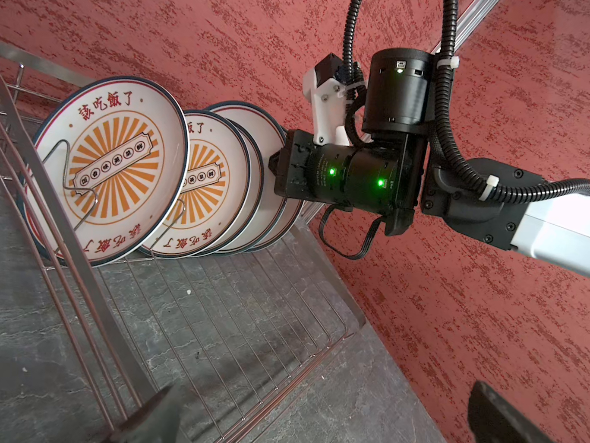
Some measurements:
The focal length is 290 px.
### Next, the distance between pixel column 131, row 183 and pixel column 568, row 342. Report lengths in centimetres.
76.2 centimeters

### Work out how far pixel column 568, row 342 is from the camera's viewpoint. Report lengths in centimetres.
50.5 centimeters

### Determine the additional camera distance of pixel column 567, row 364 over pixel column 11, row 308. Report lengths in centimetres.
23.8 centimeters

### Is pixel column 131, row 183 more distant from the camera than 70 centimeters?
No

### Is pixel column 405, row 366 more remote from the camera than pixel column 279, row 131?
Yes

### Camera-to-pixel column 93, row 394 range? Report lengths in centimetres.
25.3 centimeters

